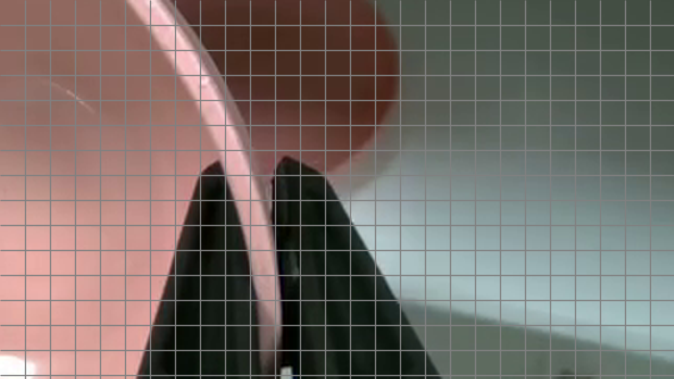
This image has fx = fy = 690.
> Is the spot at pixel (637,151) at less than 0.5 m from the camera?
yes
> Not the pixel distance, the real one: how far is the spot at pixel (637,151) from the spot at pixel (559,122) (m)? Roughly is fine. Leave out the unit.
0.03
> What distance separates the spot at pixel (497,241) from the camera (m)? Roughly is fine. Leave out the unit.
0.29
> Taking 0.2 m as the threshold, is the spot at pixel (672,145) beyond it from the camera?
yes
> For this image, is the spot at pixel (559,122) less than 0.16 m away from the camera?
no
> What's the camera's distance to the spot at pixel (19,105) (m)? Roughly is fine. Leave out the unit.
0.14
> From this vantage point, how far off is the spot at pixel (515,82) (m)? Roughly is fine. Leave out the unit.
0.33
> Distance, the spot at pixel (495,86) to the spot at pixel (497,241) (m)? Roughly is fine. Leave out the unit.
0.08
